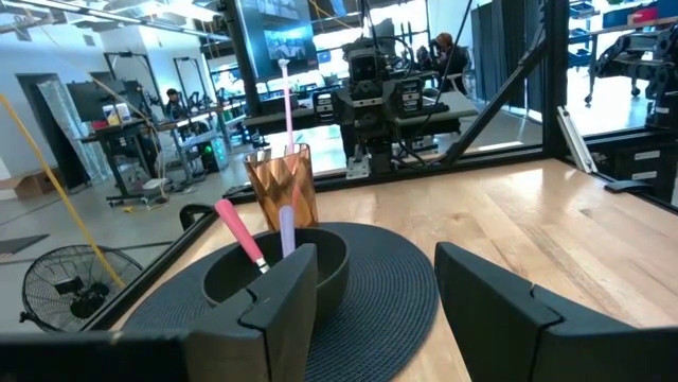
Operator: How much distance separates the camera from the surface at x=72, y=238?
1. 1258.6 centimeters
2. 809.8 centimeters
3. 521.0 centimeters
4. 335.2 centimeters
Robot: 4. 335.2 centimeters
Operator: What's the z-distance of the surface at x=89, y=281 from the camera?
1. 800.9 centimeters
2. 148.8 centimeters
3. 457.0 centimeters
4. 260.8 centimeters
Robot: 2. 148.8 centimeters
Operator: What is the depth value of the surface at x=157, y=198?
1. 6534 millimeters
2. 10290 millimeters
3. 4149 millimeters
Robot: 3. 4149 millimeters
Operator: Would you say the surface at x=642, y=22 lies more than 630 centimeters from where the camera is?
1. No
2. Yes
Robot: 1. No
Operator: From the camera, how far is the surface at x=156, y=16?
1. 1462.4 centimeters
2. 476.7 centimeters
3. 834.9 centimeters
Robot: 2. 476.7 centimeters
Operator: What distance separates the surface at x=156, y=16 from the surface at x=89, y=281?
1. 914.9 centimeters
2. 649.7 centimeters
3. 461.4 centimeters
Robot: 3. 461.4 centimeters
